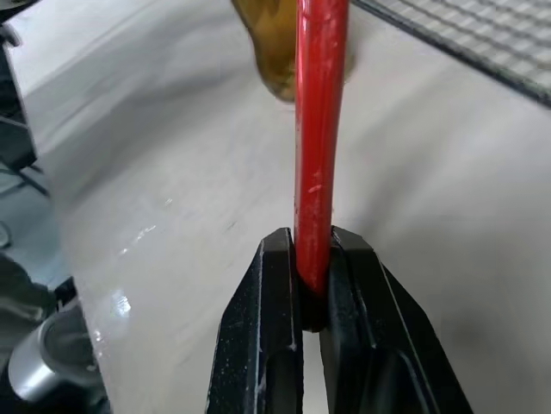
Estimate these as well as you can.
Along the camera's viewing axis, point (x=197, y=268) is 15.8 centimeters out.
From the camera's viewpoint, the farther of point (x=448, y=110) and point (x=32, y=90) is point (x=32, y=90).
The distance between the lens and point (x=211, y=169) is 19.3 centimeters.
By my estimate, point (x=172, y=88) is 25.6 centimeters from the camera.
Looking through the camera, point (x=478, y=37) is about 18.2 centimeters away.
The distance of point (x=117, y=28) from point (x=478, y=37) is about 35.1 centimeters.
